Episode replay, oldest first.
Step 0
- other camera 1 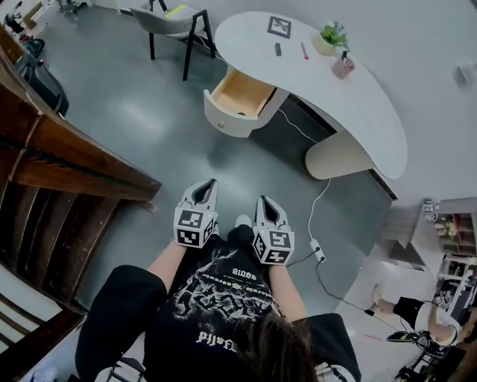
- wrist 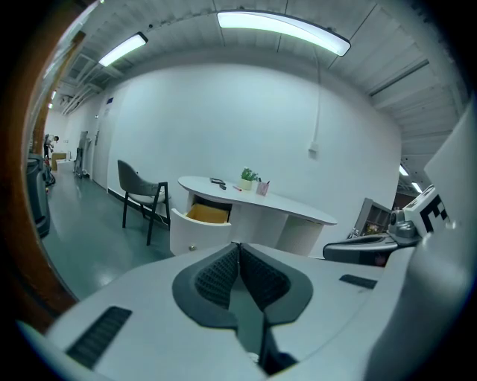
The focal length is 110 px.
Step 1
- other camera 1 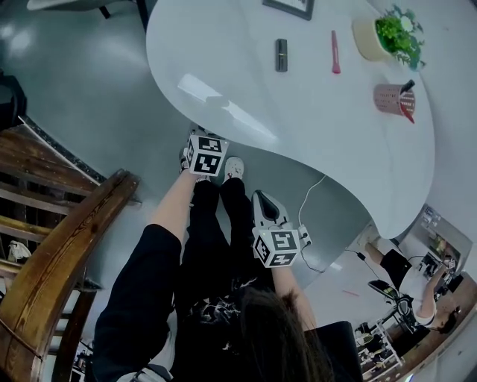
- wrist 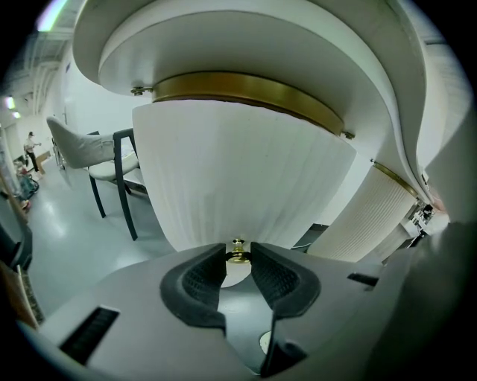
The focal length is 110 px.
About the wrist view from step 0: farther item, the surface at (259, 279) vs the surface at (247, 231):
surface at (247, 231)
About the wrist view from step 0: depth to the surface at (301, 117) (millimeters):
1024
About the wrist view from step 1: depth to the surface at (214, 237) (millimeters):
110
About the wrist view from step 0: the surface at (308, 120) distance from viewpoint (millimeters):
1020
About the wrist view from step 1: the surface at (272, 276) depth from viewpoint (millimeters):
72
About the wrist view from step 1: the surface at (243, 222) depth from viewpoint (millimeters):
99
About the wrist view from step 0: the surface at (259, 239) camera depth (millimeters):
1239
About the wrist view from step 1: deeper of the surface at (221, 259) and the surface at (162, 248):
surface at (162, 248)
